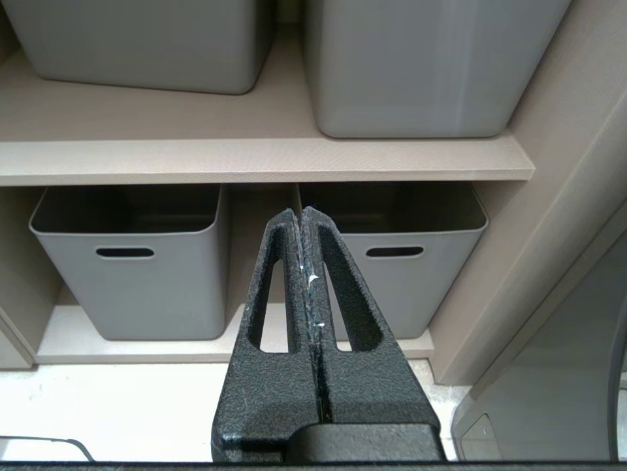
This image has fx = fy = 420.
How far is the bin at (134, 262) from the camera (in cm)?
60.1
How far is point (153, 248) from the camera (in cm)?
57.9
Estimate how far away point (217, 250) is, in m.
0.606
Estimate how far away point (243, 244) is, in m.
0.865
